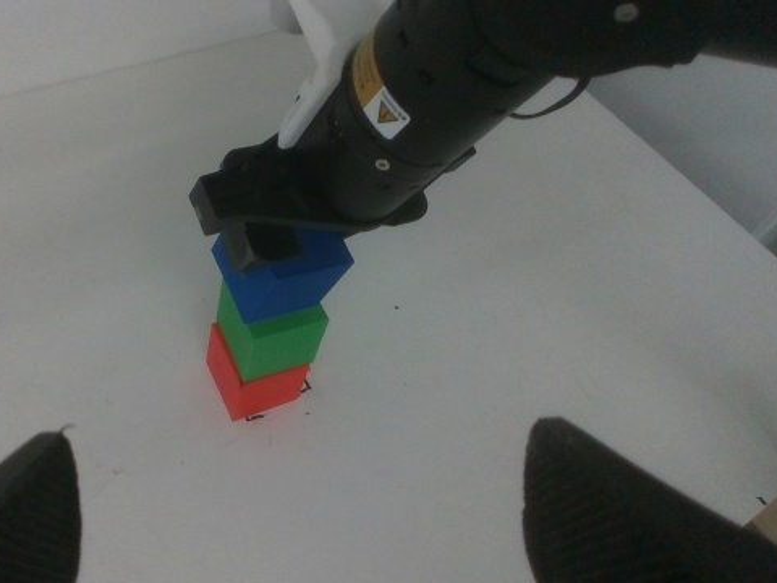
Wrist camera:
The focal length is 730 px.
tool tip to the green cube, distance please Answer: 30.6 centimetres
